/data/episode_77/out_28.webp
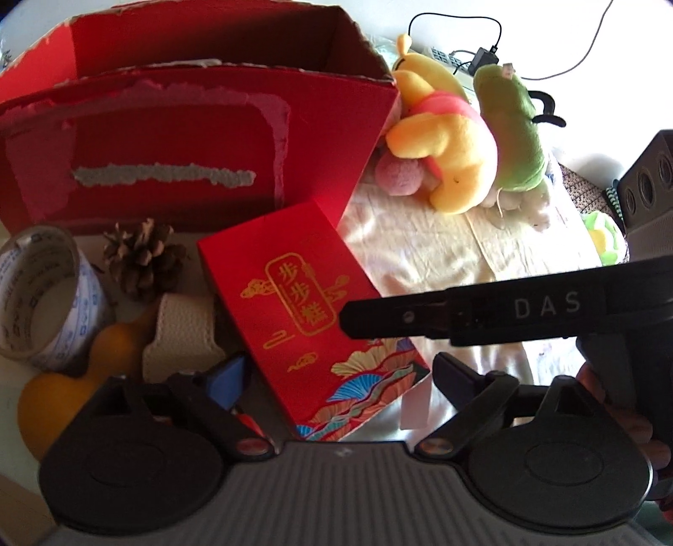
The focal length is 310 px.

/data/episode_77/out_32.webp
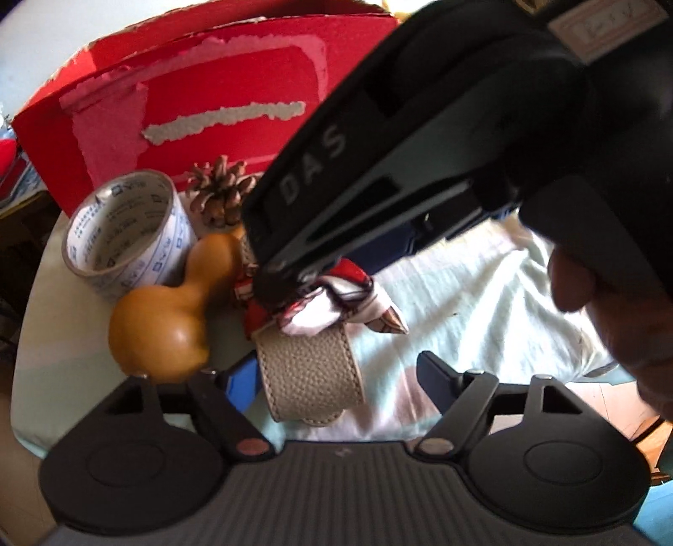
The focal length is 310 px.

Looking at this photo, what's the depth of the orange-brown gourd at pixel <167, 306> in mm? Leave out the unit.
135
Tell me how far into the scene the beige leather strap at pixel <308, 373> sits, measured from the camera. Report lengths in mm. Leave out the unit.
133
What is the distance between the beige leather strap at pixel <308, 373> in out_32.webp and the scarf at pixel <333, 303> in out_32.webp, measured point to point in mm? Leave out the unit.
33
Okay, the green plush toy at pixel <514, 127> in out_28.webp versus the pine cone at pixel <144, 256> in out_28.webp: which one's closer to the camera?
pine cone
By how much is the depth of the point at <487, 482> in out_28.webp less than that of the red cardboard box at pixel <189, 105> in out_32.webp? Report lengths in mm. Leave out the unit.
126
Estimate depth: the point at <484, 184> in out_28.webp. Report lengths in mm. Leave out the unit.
239
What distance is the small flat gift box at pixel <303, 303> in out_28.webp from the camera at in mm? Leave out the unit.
150
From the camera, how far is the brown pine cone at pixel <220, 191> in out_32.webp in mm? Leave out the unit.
204
